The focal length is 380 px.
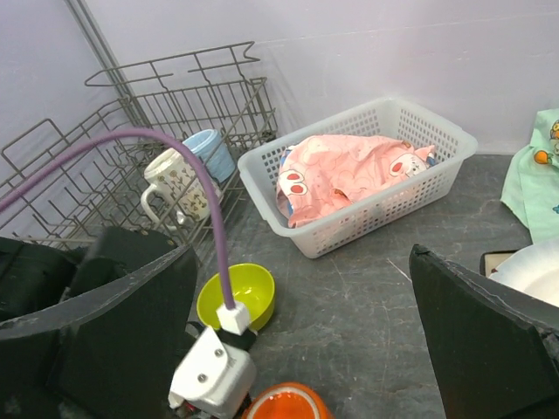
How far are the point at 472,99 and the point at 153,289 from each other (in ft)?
2.359

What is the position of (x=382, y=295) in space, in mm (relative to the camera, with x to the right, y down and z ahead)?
(146, 122, 525)

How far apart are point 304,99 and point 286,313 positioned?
1.593 ft

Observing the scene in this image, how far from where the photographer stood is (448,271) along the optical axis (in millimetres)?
108

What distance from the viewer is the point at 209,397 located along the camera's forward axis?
9.89 inches

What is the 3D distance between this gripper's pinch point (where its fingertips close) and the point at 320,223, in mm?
369

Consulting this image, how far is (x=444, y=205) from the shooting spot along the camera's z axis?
62.0cm

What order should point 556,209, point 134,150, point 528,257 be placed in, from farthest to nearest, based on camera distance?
point 134,150, point 556,209, point 528,257

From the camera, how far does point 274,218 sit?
1.810 ft

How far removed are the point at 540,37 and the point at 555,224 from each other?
0.973 feet

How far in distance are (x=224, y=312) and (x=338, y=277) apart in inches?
12.79

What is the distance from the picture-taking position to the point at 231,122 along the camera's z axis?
929mm

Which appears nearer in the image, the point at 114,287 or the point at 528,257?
the point at 114,287

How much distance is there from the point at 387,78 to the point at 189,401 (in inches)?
25.81

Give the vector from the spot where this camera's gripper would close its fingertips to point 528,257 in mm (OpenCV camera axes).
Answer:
(247, 33, 218)

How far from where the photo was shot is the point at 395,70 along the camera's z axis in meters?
0.699

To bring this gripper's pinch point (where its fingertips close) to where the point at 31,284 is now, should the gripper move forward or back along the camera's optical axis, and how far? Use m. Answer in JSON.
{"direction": "forward", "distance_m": 0.147}

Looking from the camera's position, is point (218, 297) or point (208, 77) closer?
point (218, 297)

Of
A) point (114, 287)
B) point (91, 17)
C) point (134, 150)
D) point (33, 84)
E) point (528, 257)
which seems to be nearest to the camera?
point (114, 287)

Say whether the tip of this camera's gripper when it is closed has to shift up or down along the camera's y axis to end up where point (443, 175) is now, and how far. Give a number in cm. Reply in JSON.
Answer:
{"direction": "up", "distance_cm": 7.1}

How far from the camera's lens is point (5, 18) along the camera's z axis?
2.604 ft

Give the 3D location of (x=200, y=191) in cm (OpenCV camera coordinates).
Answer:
(-13.5, -3.1, 66.4)

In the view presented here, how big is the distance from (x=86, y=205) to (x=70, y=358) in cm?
94.3

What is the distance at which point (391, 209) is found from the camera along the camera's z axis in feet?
1.923

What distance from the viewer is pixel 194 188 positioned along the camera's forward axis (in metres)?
0.656

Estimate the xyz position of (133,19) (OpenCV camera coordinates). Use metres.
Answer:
(-0.327, -0.428, 0.871)

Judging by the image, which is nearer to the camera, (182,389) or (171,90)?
(182,389)
